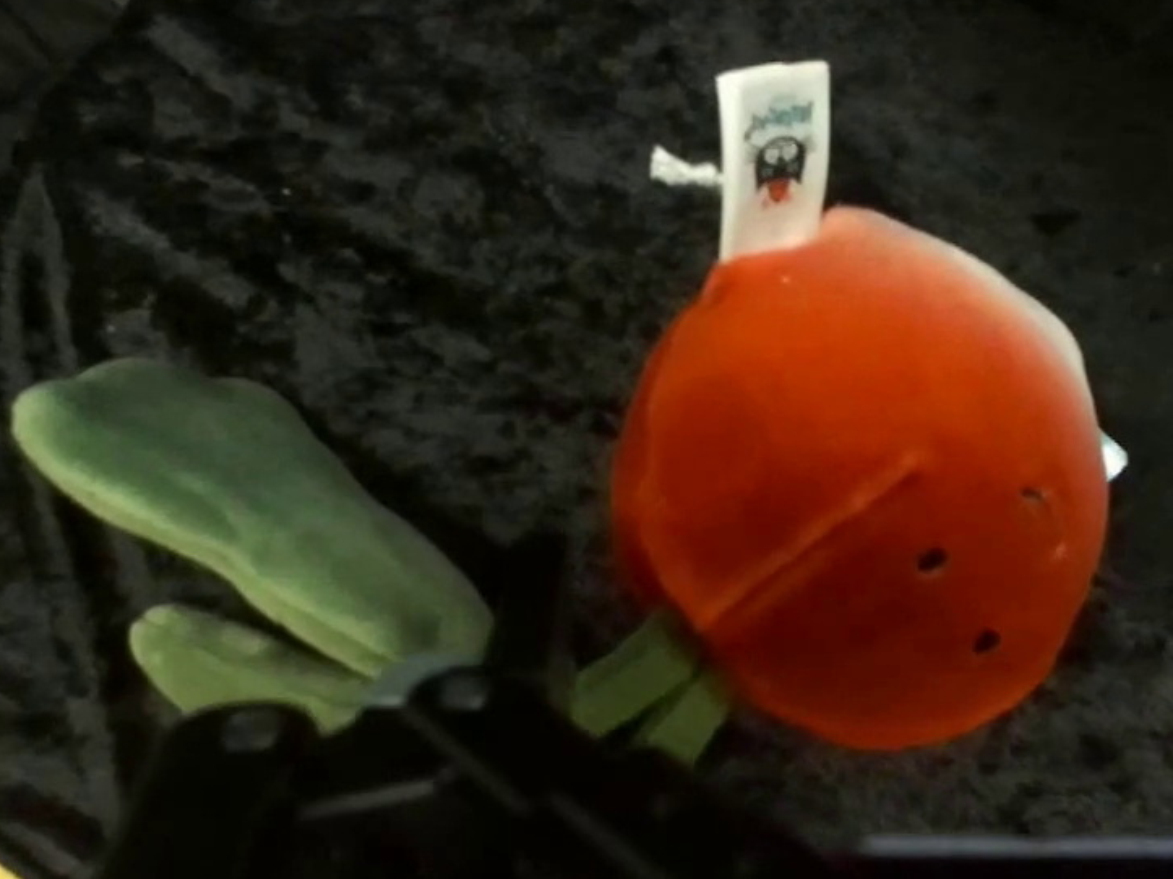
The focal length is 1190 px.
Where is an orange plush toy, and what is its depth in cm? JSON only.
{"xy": [863, 471], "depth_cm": 14.8}
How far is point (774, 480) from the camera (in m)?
0.15
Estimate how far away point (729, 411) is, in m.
0.15
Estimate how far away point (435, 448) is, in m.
0.23
